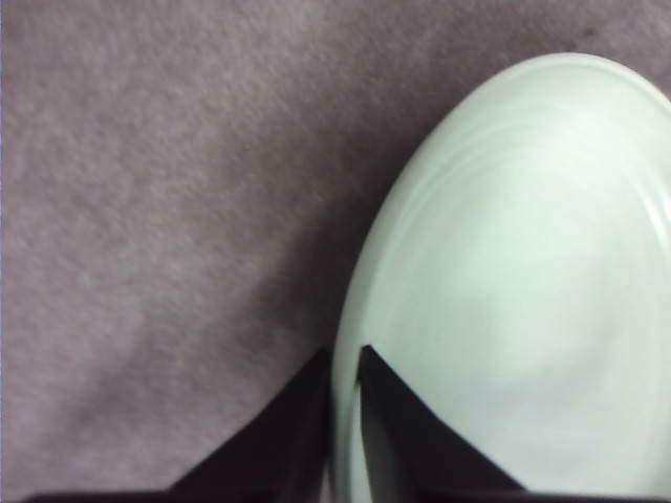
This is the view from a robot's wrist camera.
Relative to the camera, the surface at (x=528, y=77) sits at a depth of 15.3 centimetres.
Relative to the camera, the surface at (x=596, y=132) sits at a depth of 16.8 centimetres.
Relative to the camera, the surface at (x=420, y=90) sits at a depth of 15.7 centimetres.
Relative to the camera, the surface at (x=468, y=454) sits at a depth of 7.5 centimetres.
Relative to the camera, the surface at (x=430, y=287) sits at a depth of 14.5 centimetres.
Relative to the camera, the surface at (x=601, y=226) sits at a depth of 17.6 centimetres.
